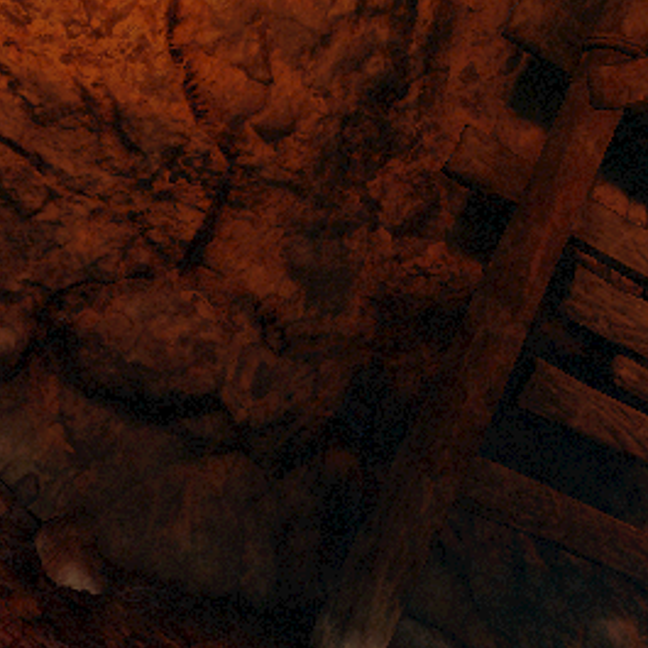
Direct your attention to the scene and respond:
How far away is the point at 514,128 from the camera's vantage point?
4164mm

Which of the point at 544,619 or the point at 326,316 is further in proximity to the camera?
the point at 544,619

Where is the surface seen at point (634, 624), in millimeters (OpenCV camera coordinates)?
(1559, 1478, 4886)

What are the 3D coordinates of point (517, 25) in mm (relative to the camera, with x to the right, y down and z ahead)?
(886, -1389, 3592)

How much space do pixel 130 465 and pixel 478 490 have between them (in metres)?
1.62

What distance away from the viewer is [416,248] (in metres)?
4.09

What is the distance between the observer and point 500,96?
4103mm

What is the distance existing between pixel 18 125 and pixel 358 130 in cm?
164

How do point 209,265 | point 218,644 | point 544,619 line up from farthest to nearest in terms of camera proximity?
point 544,619
point 209,265
point 218,644

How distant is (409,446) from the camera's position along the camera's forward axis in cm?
383

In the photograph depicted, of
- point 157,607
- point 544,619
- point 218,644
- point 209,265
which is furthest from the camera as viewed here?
point 544,619

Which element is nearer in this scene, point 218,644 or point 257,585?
point 218,644

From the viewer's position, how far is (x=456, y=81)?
13.2 ft

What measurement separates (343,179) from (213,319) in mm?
939

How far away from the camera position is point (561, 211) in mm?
3690

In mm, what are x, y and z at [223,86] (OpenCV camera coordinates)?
(-451, -1082, 3407)

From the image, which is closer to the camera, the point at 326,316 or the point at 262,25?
the point at 262,25

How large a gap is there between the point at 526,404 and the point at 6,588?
2477 mm

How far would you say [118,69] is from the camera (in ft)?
10.5

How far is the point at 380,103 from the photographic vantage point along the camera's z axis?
12.7 ft

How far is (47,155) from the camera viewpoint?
131 inches

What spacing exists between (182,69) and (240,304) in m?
1.16

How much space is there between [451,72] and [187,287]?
174cm
